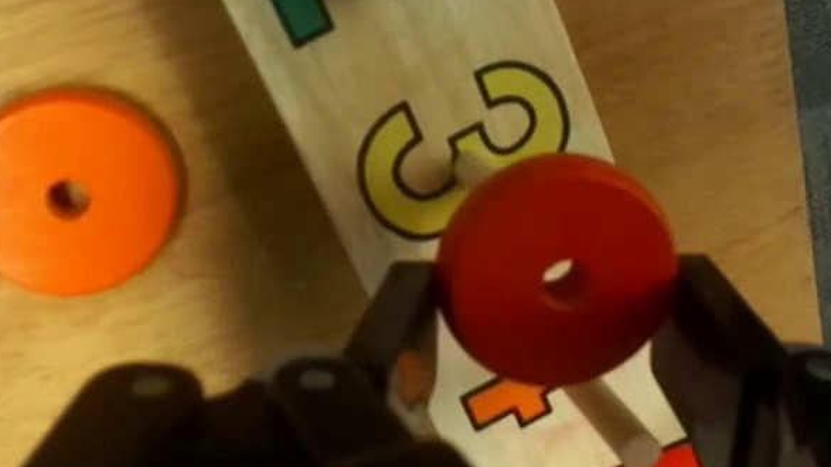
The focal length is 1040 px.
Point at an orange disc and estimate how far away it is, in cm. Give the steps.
Location: (72, 180)
Edge pixels: (69, 91), (69, 295)
Apparent size = 295 - 91 = 204 px
True size ≈ 3.6 cm
Distance = focal length · true size / apparent size = 1040 · 3.6 / 204 = 18.4 cm
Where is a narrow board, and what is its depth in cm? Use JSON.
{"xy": [412, 77], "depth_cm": 18.5}
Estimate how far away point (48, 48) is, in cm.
18.2
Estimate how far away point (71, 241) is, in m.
0.182
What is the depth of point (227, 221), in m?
0.198
